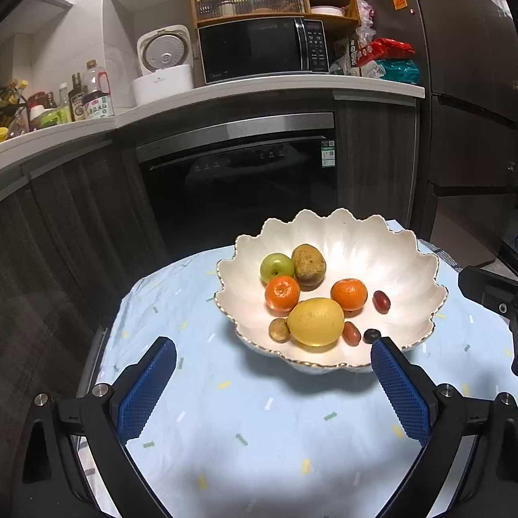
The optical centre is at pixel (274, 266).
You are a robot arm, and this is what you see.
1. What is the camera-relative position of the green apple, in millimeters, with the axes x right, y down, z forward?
(5, -7, 331)
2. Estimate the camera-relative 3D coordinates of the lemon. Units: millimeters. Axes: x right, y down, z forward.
(43, 53, 243)
